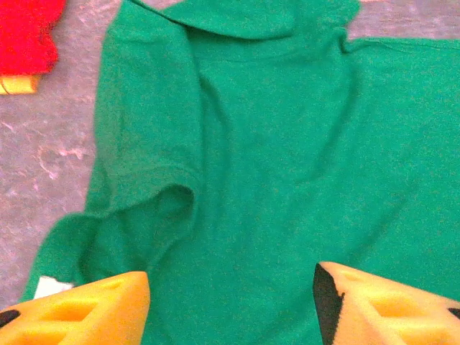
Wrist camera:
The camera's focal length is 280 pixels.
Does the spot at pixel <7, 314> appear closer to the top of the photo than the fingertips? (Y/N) N
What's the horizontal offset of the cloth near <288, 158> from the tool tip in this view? right by 4.7cm
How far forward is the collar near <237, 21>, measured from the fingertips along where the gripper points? 21.3cm
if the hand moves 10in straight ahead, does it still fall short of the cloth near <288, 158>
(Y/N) N
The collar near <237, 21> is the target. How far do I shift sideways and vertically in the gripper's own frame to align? right by 0.5cm and up by 8.4cm
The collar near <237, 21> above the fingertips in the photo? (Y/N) Y
